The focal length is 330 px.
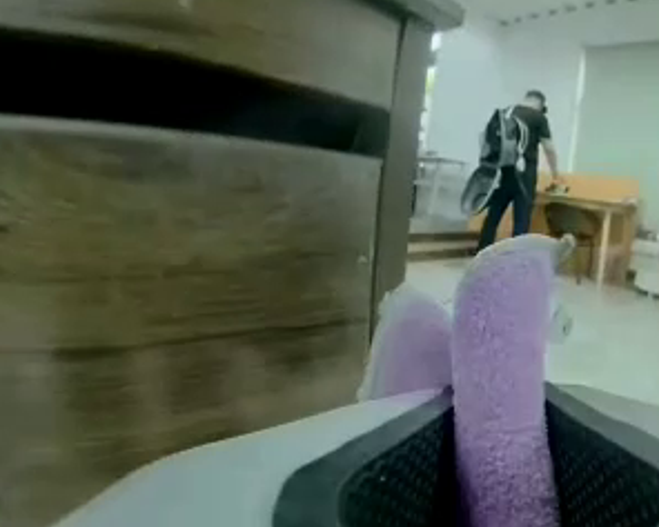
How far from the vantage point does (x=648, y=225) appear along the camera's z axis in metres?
2.197

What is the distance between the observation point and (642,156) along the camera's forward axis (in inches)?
85.31

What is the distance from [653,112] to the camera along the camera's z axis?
6.482 ft

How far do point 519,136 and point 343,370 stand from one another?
2435 millimetres

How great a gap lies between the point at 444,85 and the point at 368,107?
4.494m

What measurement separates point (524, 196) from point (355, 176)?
2449mm

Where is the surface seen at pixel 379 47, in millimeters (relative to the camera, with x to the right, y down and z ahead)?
(16, -99, 140)

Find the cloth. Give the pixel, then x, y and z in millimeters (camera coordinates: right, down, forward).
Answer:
[502, 432], at (39, 44, 73)

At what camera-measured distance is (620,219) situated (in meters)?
2.168

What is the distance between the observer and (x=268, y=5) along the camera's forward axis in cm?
11.7

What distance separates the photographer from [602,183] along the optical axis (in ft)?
7.535

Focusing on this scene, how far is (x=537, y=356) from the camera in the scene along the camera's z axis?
0.077 metres

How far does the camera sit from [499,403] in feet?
0.244

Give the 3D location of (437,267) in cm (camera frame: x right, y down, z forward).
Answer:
(86.1, 4.8, 269.4)

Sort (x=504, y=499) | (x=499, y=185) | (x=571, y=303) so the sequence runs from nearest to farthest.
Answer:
(x=504, y=499) < (x=571, y=303) < (x=499, y=185)

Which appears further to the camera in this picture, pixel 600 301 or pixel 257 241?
pixel 600 301

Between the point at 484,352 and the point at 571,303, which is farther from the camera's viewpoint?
the point at 571,303

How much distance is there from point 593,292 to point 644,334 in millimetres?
805
